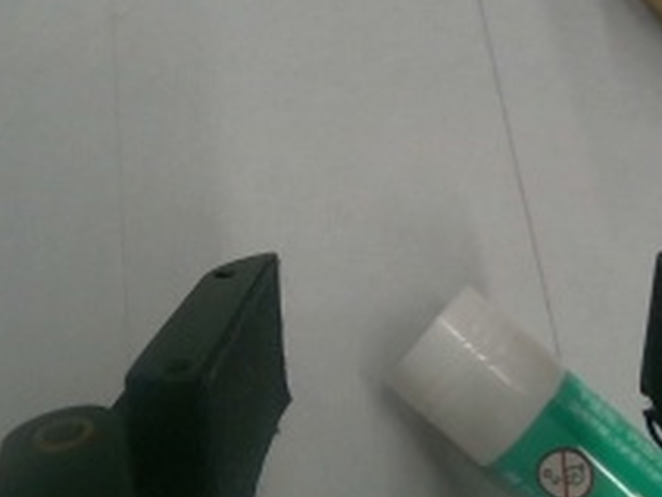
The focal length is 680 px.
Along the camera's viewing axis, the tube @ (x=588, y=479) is 114 mm out.
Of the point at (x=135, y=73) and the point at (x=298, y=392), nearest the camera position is the point at (x=298, y=392).
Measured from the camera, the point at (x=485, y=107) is 163 mm away.
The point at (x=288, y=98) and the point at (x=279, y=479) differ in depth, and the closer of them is the point at (x=279, y=479).
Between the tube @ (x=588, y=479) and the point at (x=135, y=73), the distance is 132 mm.
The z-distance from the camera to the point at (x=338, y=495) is 136 mm.
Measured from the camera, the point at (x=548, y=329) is 147 mm away.
